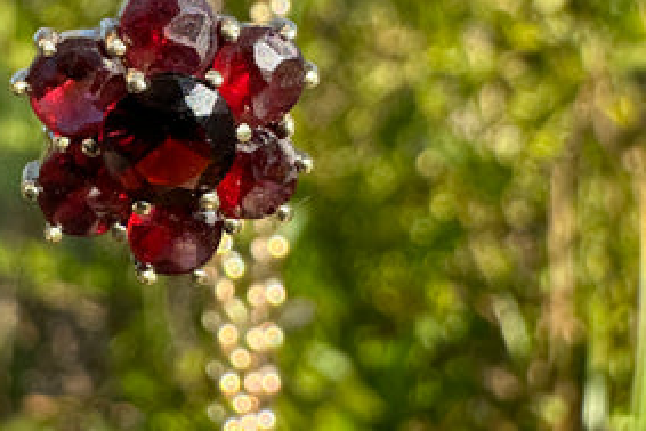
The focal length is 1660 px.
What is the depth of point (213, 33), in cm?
6.2
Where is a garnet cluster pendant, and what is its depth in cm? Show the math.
Location: (165, 126)
Edge pixels: (26, 194), (302, 60)
Size in the image = √((302 - 26)² + (194 - 60)²) = 307 px
Actual size ≈ 1.1 cm
Depth = focal length × actual size / size in the image = 1660 × 1.1 / 307 = 5.9 cm
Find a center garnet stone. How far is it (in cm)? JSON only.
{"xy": [170, 140], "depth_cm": 6.0}
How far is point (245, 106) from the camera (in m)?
0.06
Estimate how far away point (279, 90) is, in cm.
6.3
